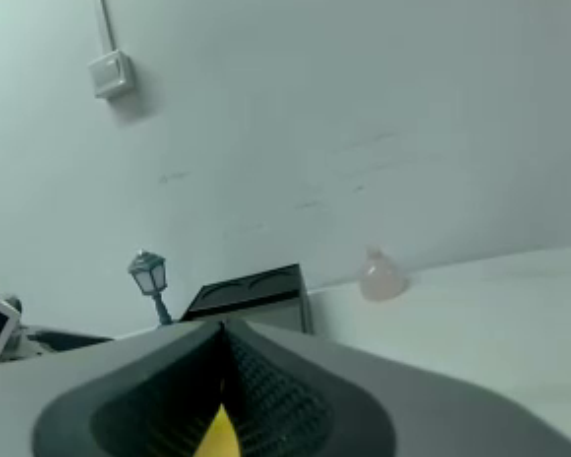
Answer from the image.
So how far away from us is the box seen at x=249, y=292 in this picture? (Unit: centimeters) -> 52.4cm
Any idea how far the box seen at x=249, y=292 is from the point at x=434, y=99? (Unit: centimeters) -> 52.8cm
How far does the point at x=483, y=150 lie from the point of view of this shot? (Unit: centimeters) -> 57.8cm
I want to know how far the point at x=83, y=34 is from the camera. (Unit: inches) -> 20.9in
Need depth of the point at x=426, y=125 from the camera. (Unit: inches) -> 22.4in
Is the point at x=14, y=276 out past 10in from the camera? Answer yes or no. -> yes
